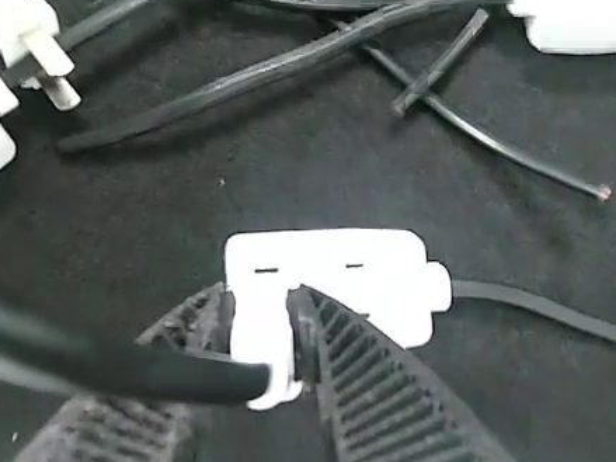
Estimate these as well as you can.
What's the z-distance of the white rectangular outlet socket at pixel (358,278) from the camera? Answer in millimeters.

149 millimeters

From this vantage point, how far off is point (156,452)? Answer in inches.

3.4 inches

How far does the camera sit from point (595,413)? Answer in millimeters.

175 millimeters

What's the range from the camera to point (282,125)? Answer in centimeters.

17.7 centimeters

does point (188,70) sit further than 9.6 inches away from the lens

no

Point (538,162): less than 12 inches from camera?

yes

